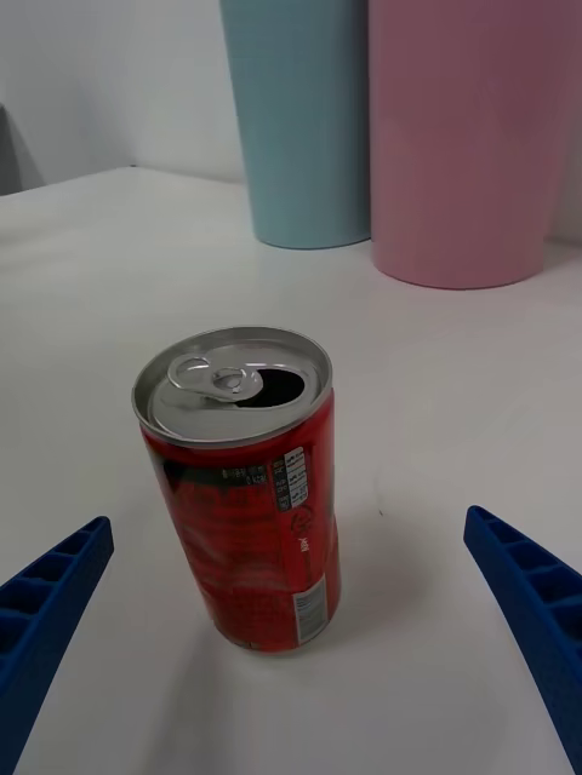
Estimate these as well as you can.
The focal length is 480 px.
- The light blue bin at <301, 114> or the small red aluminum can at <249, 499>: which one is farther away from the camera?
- the light blue bin
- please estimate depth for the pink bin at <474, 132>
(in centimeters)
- 31.6 centimeters
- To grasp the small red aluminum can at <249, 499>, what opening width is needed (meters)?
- 0.047 meters
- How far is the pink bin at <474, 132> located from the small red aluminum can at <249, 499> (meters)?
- 0.315 meters
